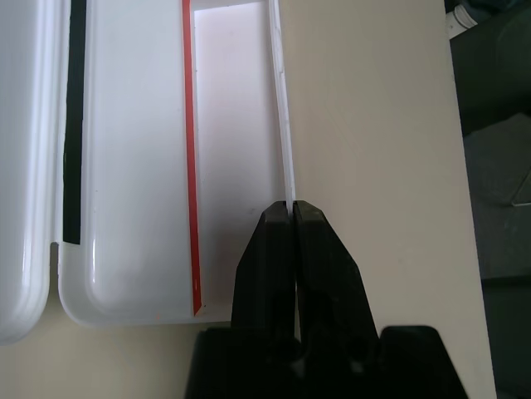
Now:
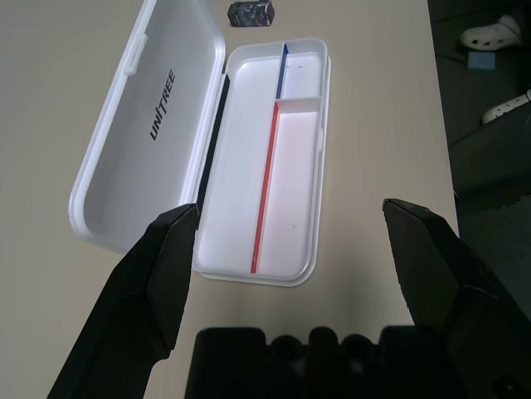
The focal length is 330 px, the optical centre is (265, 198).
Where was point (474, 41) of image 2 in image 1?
out of view
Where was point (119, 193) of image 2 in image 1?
out of view
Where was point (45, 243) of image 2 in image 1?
out of view
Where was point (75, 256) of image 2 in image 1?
out of view
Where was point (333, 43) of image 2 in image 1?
out of view
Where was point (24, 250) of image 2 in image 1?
out of view
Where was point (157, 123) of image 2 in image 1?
out of view
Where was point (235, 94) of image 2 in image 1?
out of view
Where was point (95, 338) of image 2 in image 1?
on the gripper
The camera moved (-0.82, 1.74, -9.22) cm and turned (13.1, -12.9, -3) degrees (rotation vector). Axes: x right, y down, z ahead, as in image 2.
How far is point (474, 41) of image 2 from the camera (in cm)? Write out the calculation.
Same point in image 1: out of view, so can't triangulate
Depth by eye ≈ 103.2 cm
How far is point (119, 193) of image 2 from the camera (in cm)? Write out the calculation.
Same point in image 1: out of view, so can't triangulate
Depth by eye ≈ 17.3 cm
